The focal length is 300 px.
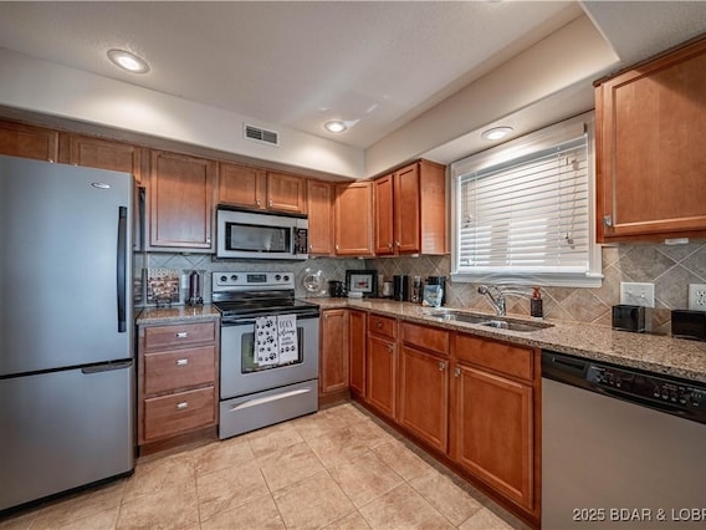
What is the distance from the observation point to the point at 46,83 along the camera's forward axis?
1850 mm

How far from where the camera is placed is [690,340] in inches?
54.3

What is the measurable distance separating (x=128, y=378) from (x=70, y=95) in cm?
182

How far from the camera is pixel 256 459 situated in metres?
2.00

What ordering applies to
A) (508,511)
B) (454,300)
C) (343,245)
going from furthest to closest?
(343,245), (454,300), (508,511)

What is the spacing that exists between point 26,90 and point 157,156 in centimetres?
73

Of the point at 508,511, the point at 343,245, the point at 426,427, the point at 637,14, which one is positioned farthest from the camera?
the point at 343,245

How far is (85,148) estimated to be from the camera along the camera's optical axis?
2.12 m

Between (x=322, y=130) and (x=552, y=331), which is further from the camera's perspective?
(x=322, y=130)

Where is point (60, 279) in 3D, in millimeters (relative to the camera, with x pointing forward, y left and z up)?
(1580, 1543, -75)

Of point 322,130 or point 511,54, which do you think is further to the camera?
point 322,130

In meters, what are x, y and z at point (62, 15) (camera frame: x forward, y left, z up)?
(1.52, 1.47, 1.27)

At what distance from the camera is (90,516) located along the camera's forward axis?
1.53m

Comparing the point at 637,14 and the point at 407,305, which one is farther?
the point at 407,305

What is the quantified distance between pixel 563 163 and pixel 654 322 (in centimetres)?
105

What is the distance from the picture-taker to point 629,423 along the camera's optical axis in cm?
112

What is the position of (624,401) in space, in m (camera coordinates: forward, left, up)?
(1.12, -1.02, -0.51)

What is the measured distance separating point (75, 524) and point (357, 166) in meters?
3.20

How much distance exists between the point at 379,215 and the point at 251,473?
2341mm

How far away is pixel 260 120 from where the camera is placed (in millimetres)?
2589

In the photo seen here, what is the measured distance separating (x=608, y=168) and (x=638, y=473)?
1.28 meters

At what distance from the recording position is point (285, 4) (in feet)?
4.72

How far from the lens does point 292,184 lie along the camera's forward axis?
302cm
